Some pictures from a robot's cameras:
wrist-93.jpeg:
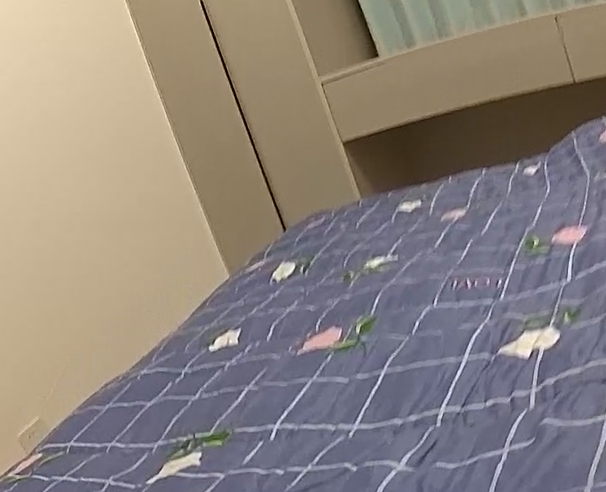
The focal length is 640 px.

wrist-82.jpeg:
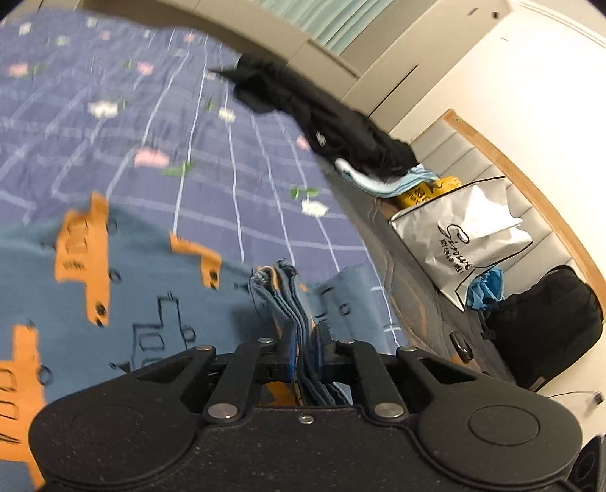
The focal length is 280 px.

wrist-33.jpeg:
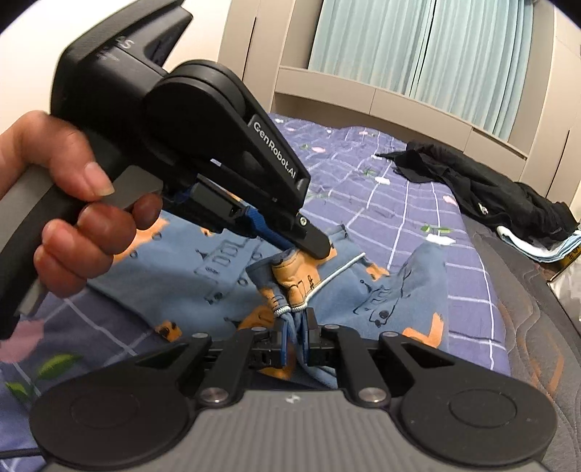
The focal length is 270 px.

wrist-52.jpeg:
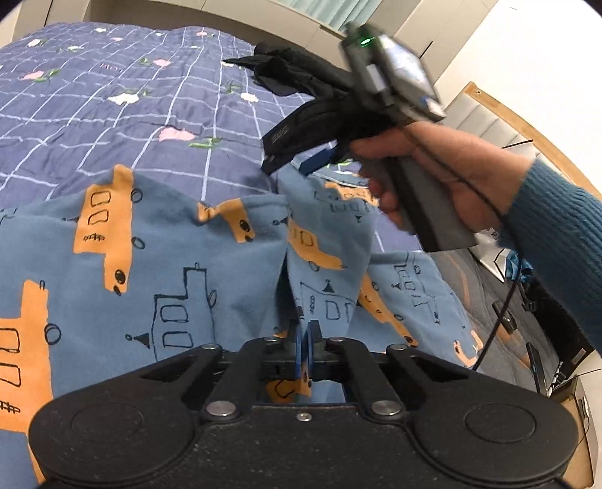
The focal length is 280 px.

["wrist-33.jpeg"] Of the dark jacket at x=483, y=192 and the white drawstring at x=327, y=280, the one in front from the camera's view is the white drawstring.
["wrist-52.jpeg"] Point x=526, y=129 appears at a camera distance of one hundred one centimetres.
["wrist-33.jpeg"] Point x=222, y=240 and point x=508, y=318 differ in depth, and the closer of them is point x=222, y=240.
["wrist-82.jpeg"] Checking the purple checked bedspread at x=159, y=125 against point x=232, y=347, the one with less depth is point x=232, y=347.
